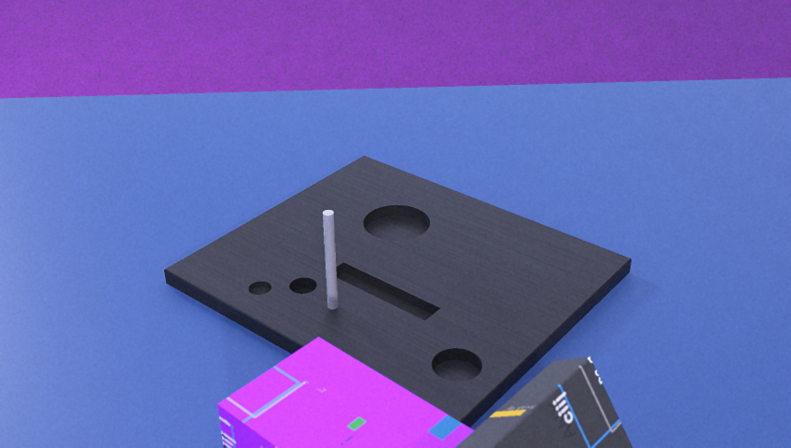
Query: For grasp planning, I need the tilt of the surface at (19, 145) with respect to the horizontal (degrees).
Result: 0
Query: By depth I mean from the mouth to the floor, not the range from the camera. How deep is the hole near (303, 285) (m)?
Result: 0.006
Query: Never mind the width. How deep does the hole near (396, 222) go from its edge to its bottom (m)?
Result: 0.006
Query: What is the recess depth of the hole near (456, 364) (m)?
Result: 0.006
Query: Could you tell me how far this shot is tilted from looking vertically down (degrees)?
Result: 58
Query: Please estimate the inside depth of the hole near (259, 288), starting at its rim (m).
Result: 0.003
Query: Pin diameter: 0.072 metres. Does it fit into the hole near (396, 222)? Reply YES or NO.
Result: NO.
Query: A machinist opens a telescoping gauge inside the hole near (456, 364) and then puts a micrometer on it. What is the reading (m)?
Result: 0.021
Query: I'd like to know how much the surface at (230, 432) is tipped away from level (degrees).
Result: 90
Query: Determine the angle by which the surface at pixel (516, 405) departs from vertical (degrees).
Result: 55
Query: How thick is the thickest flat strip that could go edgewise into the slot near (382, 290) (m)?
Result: 0.011
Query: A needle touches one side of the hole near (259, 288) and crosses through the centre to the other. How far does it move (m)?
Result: 0.011
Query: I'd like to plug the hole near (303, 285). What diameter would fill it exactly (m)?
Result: 0.013
